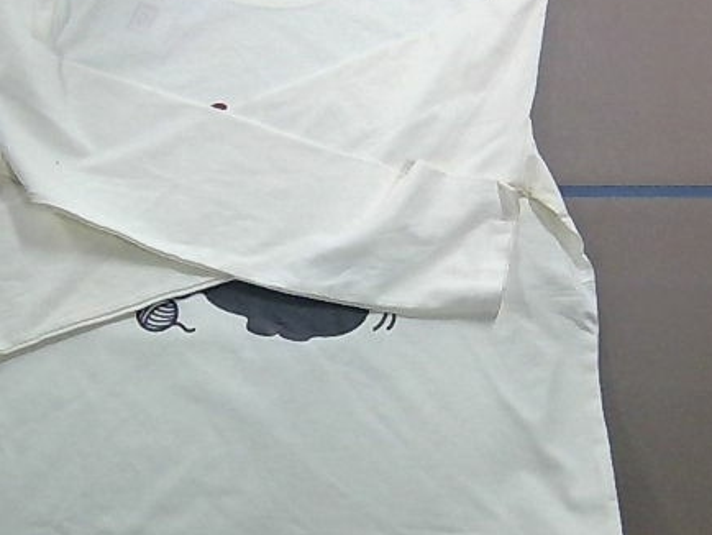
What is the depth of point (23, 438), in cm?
82.3
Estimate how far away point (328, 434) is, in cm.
81.7
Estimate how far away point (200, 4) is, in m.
0.95
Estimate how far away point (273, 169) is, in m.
0.90
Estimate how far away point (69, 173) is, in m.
0.89
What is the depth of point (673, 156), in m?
0.91
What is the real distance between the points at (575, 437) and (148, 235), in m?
0.35
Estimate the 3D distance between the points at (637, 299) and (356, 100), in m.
0.27
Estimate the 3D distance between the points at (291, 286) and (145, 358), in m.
0.12
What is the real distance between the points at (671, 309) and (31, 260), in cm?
48.5
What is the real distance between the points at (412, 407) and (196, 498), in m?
0.17
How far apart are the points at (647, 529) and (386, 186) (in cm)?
31.7
